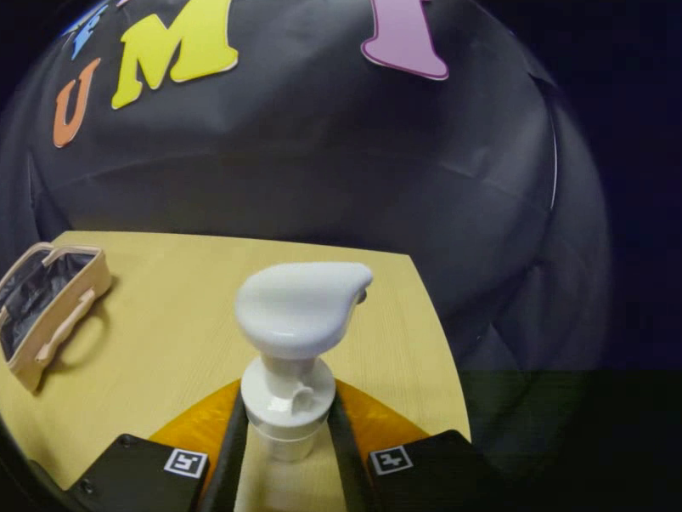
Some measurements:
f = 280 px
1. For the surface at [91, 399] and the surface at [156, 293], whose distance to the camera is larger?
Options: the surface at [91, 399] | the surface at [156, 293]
the surface at [156, 293]
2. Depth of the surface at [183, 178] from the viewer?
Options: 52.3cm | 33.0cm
52.3cm
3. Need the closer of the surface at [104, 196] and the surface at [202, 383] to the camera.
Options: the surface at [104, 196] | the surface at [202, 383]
the surface at [202, 383]
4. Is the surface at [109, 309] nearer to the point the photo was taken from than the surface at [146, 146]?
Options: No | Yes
Yes
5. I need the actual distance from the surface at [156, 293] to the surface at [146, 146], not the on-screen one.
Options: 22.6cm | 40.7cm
40.7cm
